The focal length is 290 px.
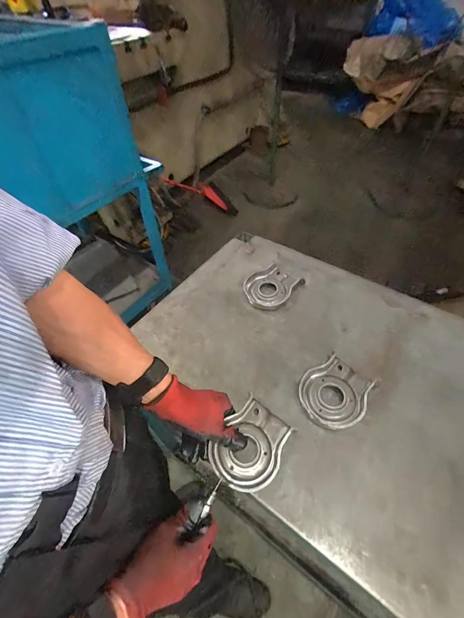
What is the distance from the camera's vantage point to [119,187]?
1058 mm

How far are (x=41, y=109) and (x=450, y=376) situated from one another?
130.5 centimetres

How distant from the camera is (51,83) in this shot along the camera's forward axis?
88.8 cm

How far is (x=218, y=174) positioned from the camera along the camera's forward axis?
2445 millimetres

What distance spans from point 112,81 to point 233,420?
105.0 cm

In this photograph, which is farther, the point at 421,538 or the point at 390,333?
the point at 390,333

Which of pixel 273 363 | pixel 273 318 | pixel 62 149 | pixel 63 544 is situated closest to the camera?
pixel 63 544

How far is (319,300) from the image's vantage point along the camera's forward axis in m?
0.63

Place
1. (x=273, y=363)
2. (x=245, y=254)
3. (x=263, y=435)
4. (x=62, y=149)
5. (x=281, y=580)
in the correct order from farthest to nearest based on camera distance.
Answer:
(x=62, y=149)
(x=281, y=580)
(x=245, y=254)
(x=273, y=363)
(x=263, y=435)

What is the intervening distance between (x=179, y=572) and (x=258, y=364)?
12.17 inches

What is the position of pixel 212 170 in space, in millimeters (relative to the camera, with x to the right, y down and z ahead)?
(-159, -1139, 2368)

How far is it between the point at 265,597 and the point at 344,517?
29.87 inches

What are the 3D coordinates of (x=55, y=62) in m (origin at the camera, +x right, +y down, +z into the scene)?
(-0.520, -0.728, 0.849)

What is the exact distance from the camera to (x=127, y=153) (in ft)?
3.33

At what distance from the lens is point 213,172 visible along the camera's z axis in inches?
94.16

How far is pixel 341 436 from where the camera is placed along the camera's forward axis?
17.54 inches

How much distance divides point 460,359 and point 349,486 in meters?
0.31

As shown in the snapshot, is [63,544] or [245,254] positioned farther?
[245,254]

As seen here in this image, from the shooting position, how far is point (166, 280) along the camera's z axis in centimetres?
153.4

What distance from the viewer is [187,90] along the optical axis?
2.04 m

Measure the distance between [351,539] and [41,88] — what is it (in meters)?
1.33

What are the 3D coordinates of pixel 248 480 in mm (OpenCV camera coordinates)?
(23, 243, 407)
